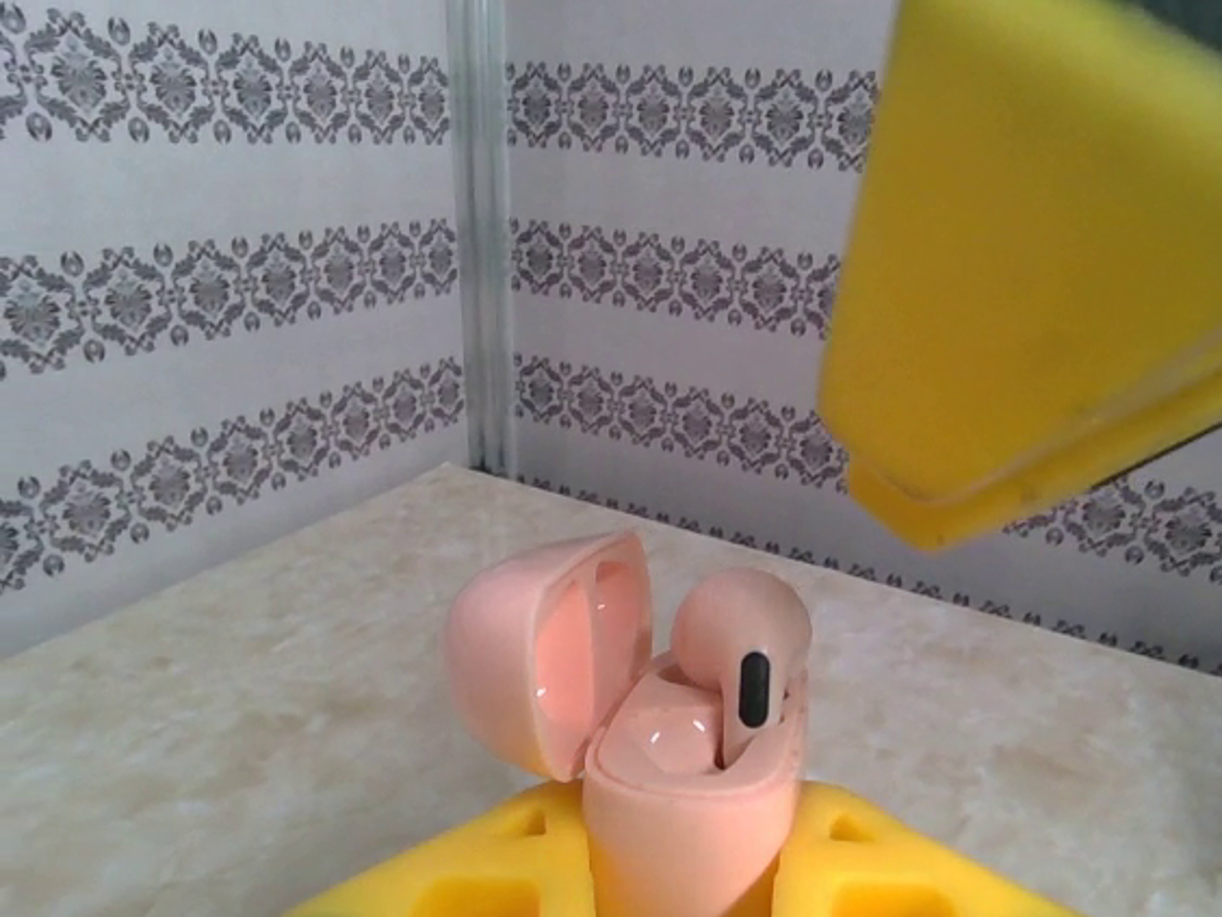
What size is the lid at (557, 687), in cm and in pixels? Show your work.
Physical size ≈ 2.3 cm
Opposite edges: (536, 549), (571, 776)
Size in pixels = √((571 - 536)² + (776 - 549)²) = 230 px
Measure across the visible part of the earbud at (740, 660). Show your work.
Physical size ≈ 1.5 cm
Opposite edges: (693, 682), (811, 629)
Size in pixels = √((811 - 693)² + (682 - 629)²) = 129 px
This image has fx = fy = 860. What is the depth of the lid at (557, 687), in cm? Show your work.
Distance = focal length · physical size / size in pixels = 860 · 2.3 / 230 = 8.6 cm
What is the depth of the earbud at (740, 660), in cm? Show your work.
Distance = focal length · physical size / size in pixels = 860 · 1.5 / 129 = 10.0 cm
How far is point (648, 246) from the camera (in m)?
0.77
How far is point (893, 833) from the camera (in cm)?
7.8
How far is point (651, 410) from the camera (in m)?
0.83
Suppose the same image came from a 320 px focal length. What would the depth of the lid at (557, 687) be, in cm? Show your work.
Distance = focal length · physical size / size in pixels = 320 · 2.3 / 230 = 3.2 cm
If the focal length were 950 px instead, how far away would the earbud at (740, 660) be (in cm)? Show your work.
Distance = focal length · physical size / size in pixels = 950 · 1.5 / 129 = 11.0 cm
